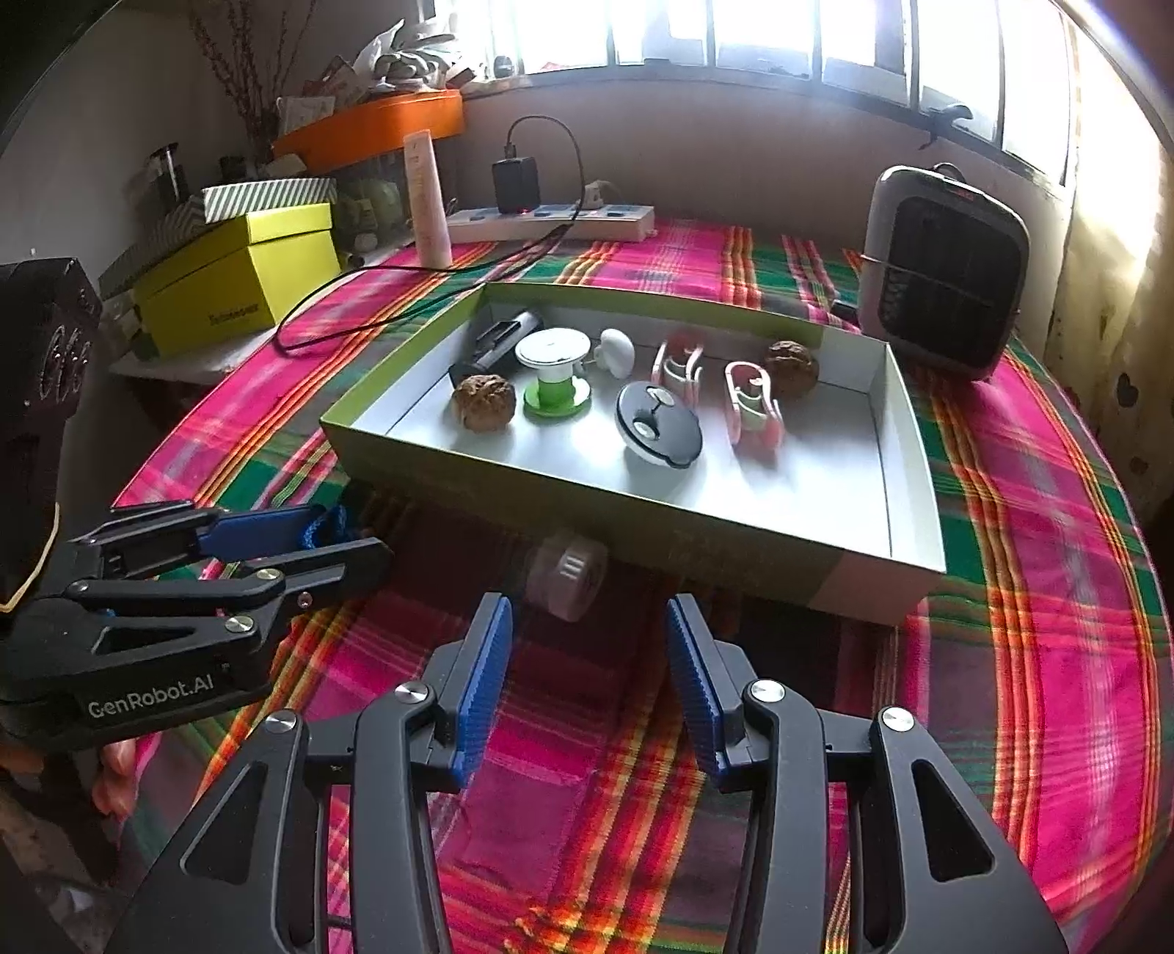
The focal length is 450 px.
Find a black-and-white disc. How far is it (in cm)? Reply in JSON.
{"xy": [657, 433], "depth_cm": 17.5}
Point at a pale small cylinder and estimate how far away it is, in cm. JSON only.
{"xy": [569, 577], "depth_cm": 12.8}
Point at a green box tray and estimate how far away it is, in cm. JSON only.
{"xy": [903, 412], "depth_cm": 16.0}
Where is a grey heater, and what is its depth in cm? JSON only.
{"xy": [942, 272], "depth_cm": 18.7}
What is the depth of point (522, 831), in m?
0.099
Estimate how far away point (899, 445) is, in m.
0.161
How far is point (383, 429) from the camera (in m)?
0.209
